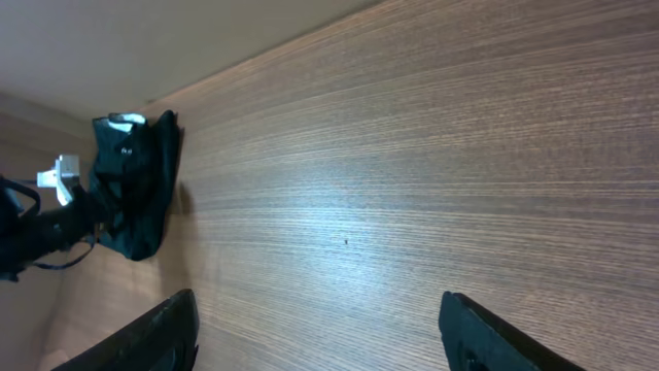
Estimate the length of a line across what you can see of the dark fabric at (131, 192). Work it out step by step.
True span ≈ 22.1 cm
Edges: (128, 257), (136, 125)
Apparent span = √((136 - 128)² + (257 - 125)²) = 132 px
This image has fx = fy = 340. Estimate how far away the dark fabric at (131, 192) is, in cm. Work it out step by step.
Distance = focal length · true span / apparent span = 340 · 22.1 / 132 = 56.9 cm
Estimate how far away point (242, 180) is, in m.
0.449
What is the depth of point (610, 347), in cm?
19.4
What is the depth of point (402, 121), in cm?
31.7
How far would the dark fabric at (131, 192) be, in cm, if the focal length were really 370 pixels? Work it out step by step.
Distance = focal length · true span / apparent span = 370 · 22.1 / 132 = 61.9 cm
